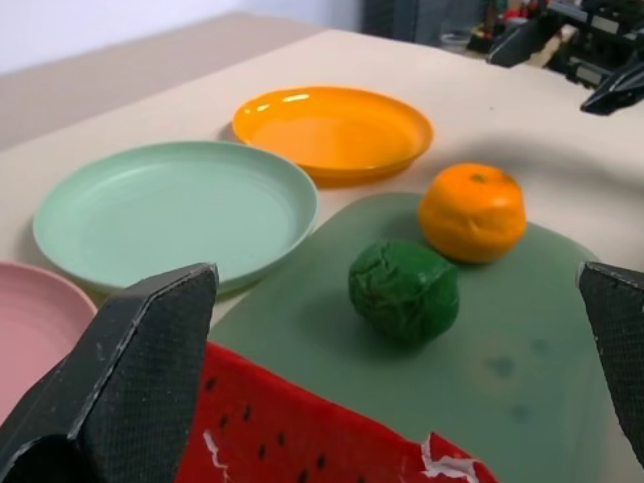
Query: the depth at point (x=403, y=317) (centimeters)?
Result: 27.3 cm
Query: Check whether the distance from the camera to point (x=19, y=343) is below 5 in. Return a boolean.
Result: False
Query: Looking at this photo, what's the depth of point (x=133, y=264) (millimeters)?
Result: 351 mm
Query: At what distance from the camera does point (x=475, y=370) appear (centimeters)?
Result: 27.8 cm
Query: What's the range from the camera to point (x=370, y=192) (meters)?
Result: 0.439 m
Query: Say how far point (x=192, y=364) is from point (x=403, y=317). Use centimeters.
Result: 19.6 cm
